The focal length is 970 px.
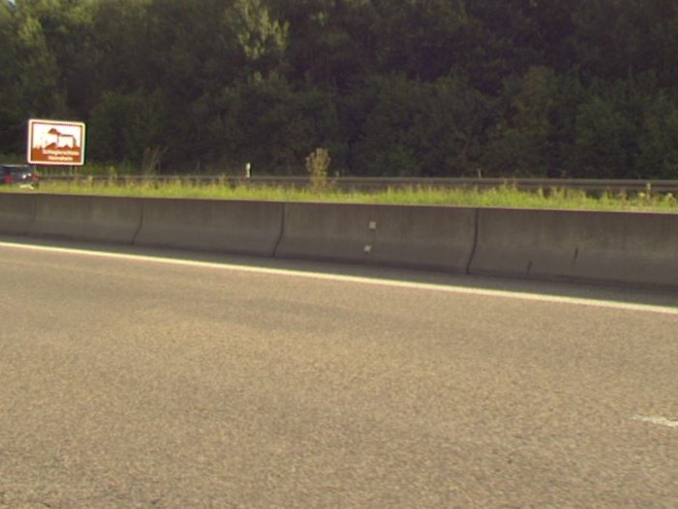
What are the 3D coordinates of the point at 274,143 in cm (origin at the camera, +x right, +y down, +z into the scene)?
(-396, -677, 6024)

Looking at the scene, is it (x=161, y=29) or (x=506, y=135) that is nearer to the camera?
(x=506, y=135)

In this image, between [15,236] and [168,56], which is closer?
[15,236]

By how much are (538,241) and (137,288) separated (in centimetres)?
478

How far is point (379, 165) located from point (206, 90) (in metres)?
19.0

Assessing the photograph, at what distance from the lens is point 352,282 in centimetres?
1179

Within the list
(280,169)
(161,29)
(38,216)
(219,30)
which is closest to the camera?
(38,216)

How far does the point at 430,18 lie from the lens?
58.5 metres

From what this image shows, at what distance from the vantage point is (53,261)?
49.3 feet

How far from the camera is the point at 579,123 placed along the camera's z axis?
49.3 m

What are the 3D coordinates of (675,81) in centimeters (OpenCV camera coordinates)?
(1707, -850, 4810)

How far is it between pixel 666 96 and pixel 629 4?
5.24 meters

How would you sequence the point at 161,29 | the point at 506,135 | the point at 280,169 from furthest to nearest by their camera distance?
the point at 161,29 > the point at 280,169 > the point at 506,135

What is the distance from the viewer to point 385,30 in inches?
2435

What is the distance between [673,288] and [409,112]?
4363 centimetres

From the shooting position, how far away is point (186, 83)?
232 feet

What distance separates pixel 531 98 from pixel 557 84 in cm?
170

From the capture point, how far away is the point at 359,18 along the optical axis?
67.7 m

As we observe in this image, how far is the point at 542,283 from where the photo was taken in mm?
11256

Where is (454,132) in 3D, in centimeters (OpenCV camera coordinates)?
(608, -621, 5044)

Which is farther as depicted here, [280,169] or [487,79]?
[280,169]

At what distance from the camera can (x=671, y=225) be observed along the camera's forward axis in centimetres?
1044

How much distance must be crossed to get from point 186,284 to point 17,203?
29.5 ft
